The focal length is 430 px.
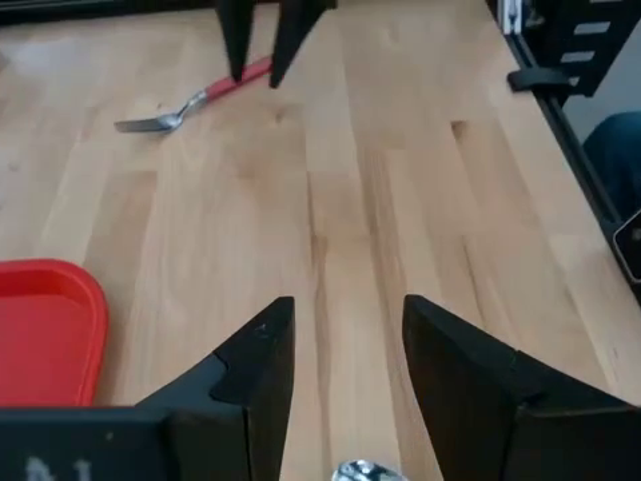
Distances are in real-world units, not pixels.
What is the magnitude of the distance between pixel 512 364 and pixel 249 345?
0.044m

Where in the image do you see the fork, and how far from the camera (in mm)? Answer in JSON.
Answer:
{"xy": [200, 99], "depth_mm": 447}

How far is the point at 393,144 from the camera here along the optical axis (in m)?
0.403

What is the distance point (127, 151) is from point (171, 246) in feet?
0.428

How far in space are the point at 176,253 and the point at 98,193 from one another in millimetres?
109

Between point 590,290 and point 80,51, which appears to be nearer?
point 590,290

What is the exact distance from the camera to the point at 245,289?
32.5cm

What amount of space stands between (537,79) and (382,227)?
0.241 meters

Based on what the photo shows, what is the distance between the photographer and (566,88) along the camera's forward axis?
17.33 inches

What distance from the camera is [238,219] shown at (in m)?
0.363

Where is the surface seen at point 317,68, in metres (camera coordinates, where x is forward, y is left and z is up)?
(0.472, 0.004, 0.187)

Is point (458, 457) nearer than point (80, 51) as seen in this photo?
Yes

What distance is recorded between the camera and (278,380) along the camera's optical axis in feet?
0.260

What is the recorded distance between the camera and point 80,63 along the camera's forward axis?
500 millimetres

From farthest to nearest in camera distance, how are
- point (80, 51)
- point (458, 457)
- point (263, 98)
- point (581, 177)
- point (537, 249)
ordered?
point (80, 51)
point (263, 98)
point (581, 177)
point (537, 249)
point (458, 457)

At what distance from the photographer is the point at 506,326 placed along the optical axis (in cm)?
30.0

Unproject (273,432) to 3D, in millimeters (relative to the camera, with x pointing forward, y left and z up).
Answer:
(76, 8, -34)

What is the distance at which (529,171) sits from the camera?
379mm
